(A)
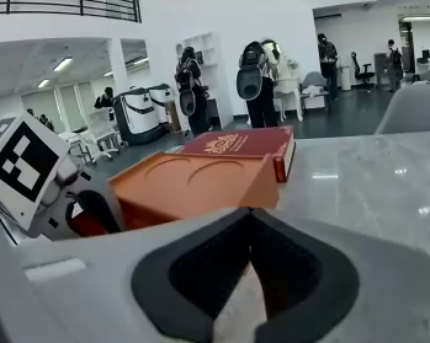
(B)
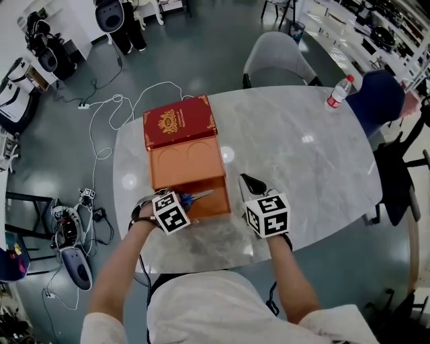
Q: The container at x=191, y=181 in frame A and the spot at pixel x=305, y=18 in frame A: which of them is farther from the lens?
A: spot at pixel x=305, y=18 in frame A
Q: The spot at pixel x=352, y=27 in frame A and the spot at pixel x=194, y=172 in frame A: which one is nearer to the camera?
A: spot at pixel x=194, y=172 in frame A
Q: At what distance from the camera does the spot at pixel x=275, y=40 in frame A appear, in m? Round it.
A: 2.5
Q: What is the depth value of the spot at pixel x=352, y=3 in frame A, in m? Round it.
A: 2.2
